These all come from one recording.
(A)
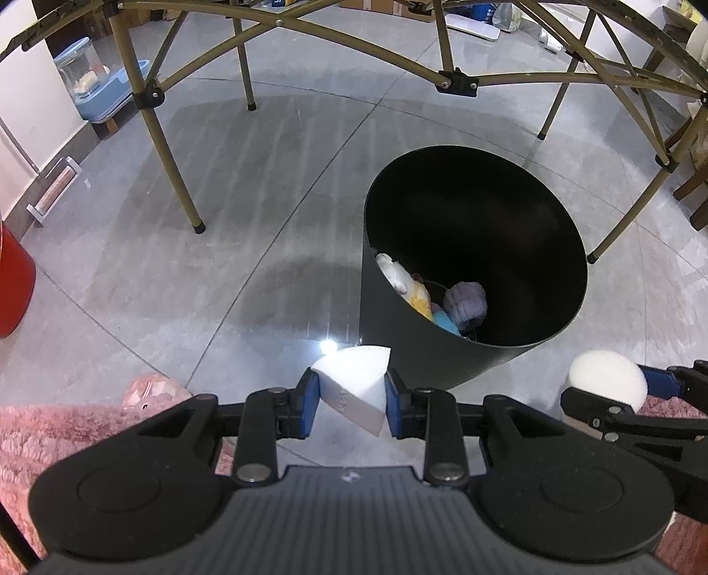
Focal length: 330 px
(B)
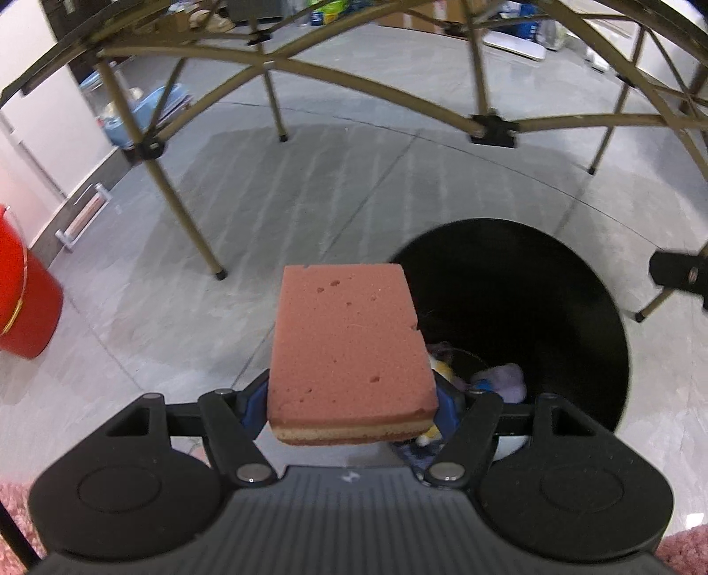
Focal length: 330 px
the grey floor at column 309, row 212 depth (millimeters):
648
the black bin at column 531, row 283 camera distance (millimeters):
294
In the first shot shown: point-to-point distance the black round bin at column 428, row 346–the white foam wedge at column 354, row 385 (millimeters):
148
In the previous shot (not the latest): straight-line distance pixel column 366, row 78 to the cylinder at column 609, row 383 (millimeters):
1012
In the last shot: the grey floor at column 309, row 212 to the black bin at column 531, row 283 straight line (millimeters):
468
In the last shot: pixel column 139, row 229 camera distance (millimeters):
690
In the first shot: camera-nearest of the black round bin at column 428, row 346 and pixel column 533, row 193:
black round bin at column 428, row 346
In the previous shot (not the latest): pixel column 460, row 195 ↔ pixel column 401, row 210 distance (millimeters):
76
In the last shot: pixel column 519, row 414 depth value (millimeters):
86
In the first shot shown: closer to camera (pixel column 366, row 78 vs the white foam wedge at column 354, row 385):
white foam wedge at column 354, row 385
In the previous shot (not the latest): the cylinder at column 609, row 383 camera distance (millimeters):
153
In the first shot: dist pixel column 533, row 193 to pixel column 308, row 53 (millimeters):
1051
